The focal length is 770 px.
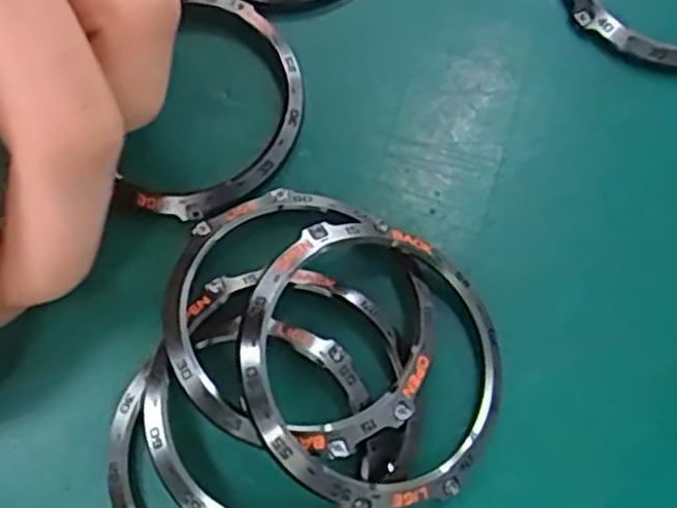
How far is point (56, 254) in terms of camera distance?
119 millimetres

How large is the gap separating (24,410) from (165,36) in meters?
0.071

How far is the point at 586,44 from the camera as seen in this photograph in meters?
0.162

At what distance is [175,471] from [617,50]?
118 mm

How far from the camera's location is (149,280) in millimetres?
140

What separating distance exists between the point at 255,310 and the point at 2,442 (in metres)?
0.053

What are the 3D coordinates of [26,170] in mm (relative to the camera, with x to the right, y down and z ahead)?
(-47, -12, 112)

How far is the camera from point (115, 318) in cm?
13.9

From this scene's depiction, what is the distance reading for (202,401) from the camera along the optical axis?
12.7 centimetres

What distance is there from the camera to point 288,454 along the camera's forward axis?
12.1 centimetres

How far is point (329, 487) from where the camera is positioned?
0.123m

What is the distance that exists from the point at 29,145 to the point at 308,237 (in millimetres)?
48

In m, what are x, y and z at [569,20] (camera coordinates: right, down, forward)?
(0.048, -0.049, 0.162)

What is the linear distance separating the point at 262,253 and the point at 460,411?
0.148 ft

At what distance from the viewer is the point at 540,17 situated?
0.562 ft

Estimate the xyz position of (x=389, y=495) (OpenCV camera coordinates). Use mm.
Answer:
(8, 38, 126)

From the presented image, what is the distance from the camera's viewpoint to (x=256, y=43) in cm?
15.6
